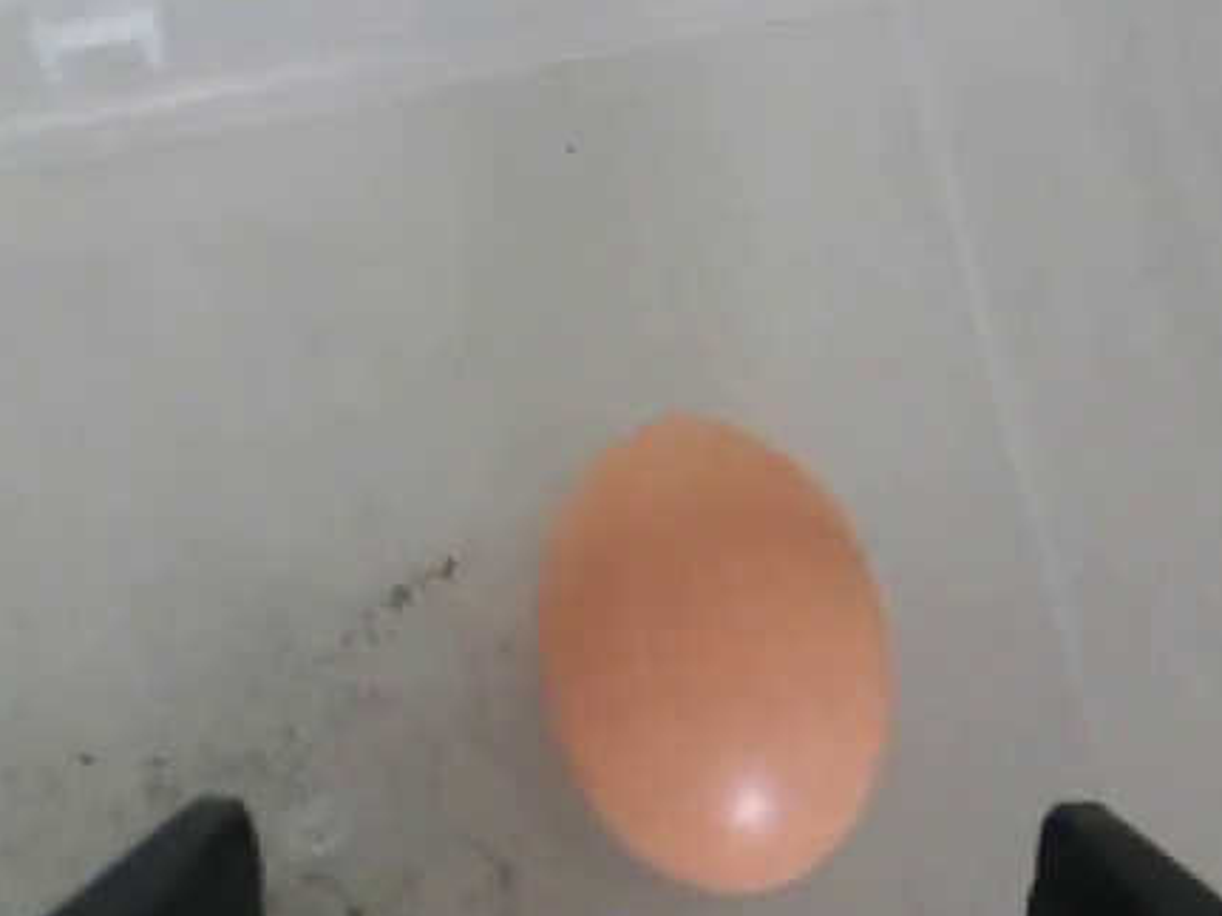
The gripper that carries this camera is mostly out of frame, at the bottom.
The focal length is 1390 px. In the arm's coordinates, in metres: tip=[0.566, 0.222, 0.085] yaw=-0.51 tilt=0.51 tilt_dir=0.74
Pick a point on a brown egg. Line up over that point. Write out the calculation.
Brown egg: at (715, 656)
Going straight down, the gripper lands at: (558, 820)
Error right in the image: about 0.011 m
Error up in the image: about 0.022 m
Image right, in the arm's axes = (cos(yaw), sin(yaw)) = (cos(-0.51), sin(-0.51)) = (0.873, -0.488)
Image up, in the arm's axes = (-sin(yaw), cos(yaw)) = (0.488, 0.873)
Move = error right * image right + error up * image up = 0.011 * (0.873, -0.488) + 0.022 * (0.488, 0.873) = (0.020, 0.014) m
New position = tip + move = (0.566, 0.222) + (0.020, 0.014) = (0.586, 0.236) m
Distance to move = sqrt(0.020^2 + 0.014^2) = 0.024 m
Lined up to begin with (within 0.02 m)? 0.024 >= 0.02, so no
